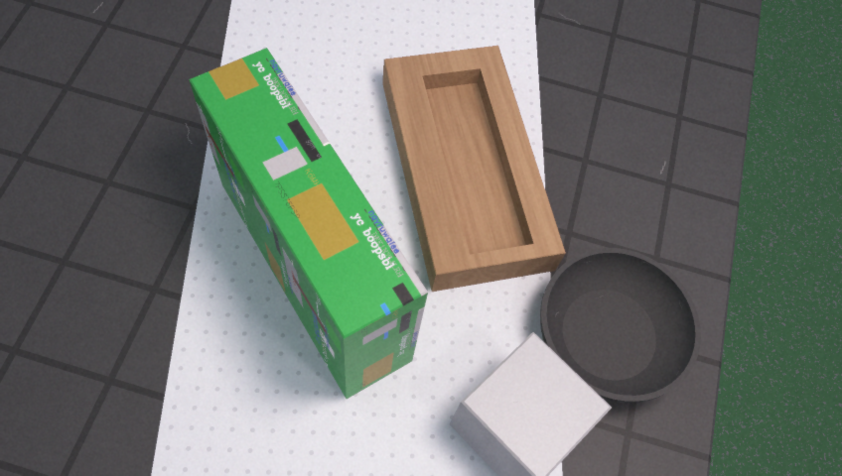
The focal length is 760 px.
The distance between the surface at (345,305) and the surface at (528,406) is 10.6 centimetres.
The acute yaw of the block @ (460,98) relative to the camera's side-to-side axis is 78 degrees.
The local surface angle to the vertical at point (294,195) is 90 degrees.
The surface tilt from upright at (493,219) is 90 degrees.
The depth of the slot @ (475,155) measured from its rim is 1.5 centimetres.
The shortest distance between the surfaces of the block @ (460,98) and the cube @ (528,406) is 4.9 centimetres.
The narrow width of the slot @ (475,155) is 3.8 centimetres.
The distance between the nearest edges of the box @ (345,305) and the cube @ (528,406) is 3.8 centimetres.
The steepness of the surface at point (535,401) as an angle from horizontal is 0 degrees.
